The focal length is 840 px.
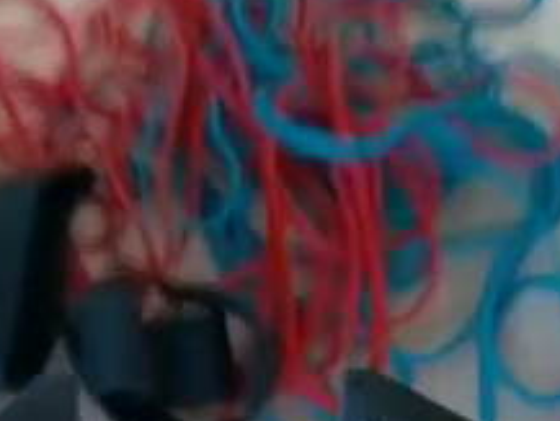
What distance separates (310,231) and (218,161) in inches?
1.13

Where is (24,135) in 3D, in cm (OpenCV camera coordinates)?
(-6.5, -1.9, 20.5)

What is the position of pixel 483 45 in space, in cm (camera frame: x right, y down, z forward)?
(5.7, -4.7, 26.0)

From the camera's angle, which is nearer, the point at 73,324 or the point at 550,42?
the point at 73,324

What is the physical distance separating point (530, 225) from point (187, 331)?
0.106 meters

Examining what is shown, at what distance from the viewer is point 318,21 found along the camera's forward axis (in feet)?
0.766

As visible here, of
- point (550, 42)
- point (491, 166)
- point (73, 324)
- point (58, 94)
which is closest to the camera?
point (73, 324)

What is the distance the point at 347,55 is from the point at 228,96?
0.123 ft

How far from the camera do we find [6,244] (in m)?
0.174

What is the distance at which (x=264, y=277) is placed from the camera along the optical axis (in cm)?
20.2

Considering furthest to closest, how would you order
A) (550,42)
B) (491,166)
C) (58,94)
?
(550,42) > (491,166) > (58,94)

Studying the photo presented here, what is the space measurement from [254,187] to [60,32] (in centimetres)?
6.8

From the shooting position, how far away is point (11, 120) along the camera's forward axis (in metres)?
0.206

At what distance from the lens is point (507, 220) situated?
9.35 inches

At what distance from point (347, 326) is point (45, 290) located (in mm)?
74

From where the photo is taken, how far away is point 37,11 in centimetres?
22.2

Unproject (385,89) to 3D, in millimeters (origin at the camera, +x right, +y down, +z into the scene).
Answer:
(25, -30, 223)

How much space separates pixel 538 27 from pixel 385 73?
2.67 inches

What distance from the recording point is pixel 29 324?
17.1 centimetres

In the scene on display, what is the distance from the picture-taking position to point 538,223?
0.789ft

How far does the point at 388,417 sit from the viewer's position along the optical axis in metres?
0.092
